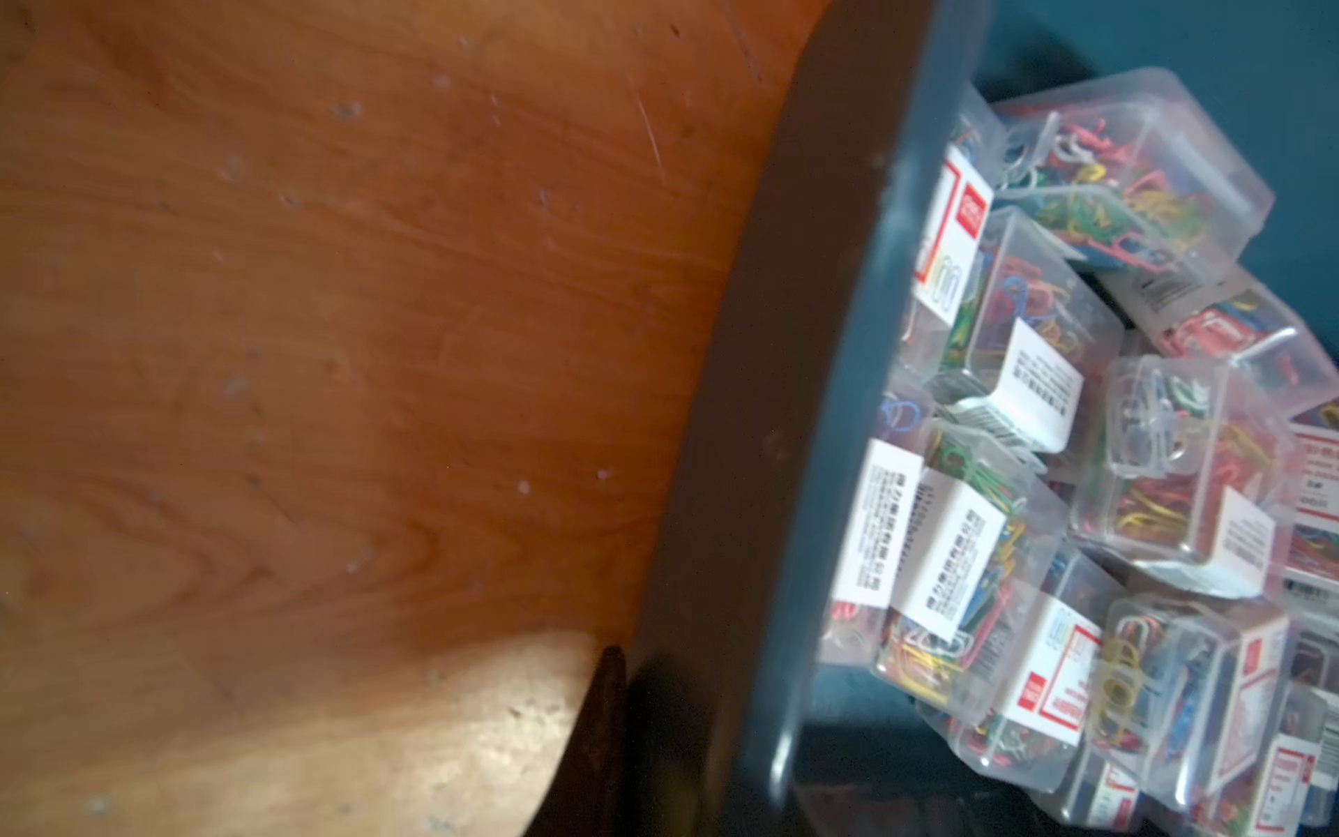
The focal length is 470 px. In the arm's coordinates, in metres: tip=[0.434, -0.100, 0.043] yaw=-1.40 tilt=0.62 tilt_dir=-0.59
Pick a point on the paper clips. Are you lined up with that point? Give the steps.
Paper clips: at (988, 468)
Where the gripper would land if it went straight down: (635, 618)
Gap right in the picture ~ 0.093 m
Gap up in the picture ~ 0.034 m
Picture right, in the arm's axes = (cos(yaw), sin(yaw)) = (cos(-1.40), sin(-1.40)) = (0.170, -0.985)
Picture up, in the arm's axes = (-sin(yaw), cos(yaw)) = (0.985, 0.170)
Move = gap right * picture right + gap up * picture up = 0.093 * (0.170, -0.985) + 0.034 * (0.985, 0.170) = (0.049, -0.086) m
New position = tip + move = (0.434, -0.100) + (0.049, -0.086) = (0.483, -0.186) m
Distance to move = sqrt(0.049**2 + (-0.086)**2) = 0.099 m
Lined up (within 0.02 m)? 0.099 >= 0.02, so no
